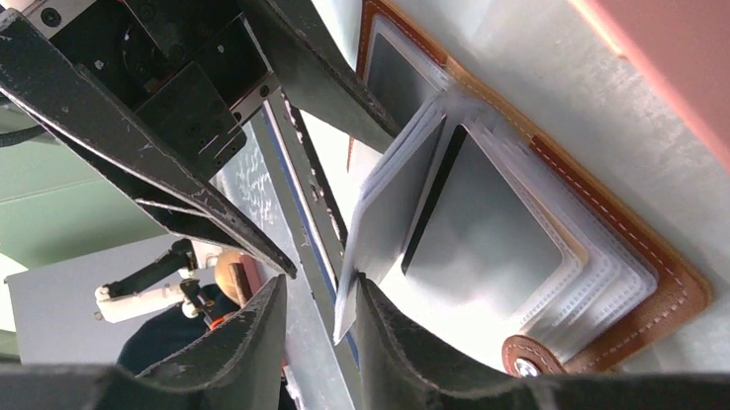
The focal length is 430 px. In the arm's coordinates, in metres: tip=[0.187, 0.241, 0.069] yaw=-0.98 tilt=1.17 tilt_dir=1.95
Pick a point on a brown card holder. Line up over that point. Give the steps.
Brown card holder: at (681, 298)
Spot straight below the gripper: (437, 249)
Gap right in the picture ≈ 0.069 m
Gap up in the picture ≈ 0.038 m (as if seen from straight overhead; perspective puts the point's pixel below the landing spot)
Picture right, in the arm's axes = (cos(yaw), sin(yaw)) = (cos(-0.98), sin(-0.98)) = (0.557, -0.830)
Picture up, in the arm's axes = (-sin(yaw), cos(yaw)) = (0.830, 0.557)
Move = gap right * picture right + gap up * picture up = 0.069 * (0.557, -0.830) + 0.038 * (0.830, 0.557) = (0.070, -0.036) m
New position = tip + move = (0.187, 0.241) + (0.070, -0.036) = (0.257, 0.205) m
Length of the move = sqrt(0.070^2 + (-0.036)^2) = 0.079 m
Lined up before moving (within 0.02 m)? 0.079 >= 0.02, so no
